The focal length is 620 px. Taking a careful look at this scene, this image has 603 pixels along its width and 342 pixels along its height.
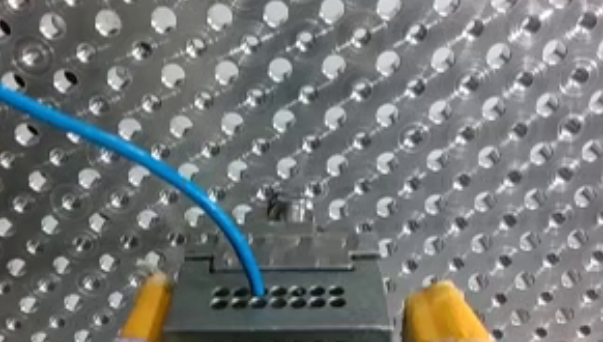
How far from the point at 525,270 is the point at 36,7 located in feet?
0.723

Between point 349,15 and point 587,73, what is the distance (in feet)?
0.298

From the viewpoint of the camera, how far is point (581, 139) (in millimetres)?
245

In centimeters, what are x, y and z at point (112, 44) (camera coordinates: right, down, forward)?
(-6.8, -4.6, 22.8)

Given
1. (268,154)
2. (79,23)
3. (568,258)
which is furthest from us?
(568,258)

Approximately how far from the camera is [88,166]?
0.248 metres

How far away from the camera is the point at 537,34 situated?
0.228m

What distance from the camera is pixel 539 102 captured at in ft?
0.784

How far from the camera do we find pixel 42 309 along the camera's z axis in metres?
0.277

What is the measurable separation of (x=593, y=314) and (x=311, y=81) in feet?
0.547

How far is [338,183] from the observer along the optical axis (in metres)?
0.252

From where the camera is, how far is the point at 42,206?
0.256 metres

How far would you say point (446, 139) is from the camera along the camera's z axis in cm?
24.5

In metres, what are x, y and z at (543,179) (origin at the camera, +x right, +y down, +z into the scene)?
(0.097, 0.003, 0.252)

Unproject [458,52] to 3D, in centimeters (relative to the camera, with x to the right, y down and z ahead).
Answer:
(5.7, -4.3, 23.1)

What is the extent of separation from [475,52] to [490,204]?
64mm

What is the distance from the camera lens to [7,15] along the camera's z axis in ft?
0.735

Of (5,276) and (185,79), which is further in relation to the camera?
(5,276)

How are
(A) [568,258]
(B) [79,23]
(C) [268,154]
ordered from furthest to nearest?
(A) [568,258] > (C) [268,154] > (B) [79,23]

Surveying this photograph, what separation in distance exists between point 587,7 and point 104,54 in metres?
0.173

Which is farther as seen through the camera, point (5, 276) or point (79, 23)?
point (5, 276)

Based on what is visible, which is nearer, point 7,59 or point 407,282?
point 7,59

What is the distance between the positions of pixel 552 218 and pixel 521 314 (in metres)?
0.051
